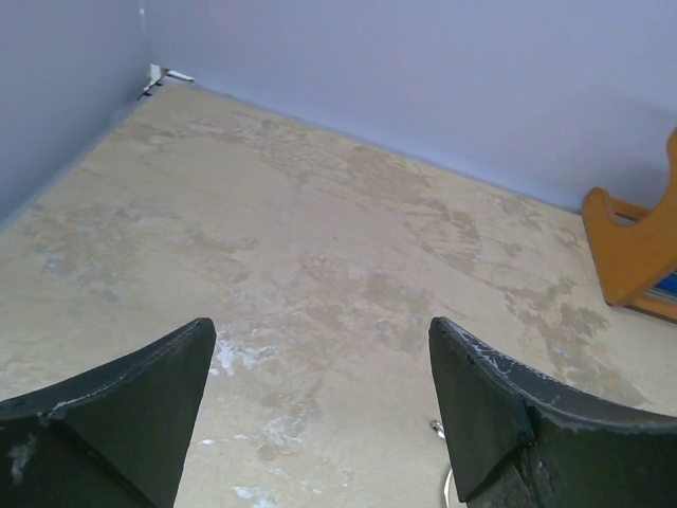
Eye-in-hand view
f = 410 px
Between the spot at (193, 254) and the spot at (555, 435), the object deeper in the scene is the spot at (193, 254).
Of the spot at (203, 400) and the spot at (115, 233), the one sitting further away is the spot at (115, 233).
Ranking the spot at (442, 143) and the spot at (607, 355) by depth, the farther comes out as the spot at (442, 143).
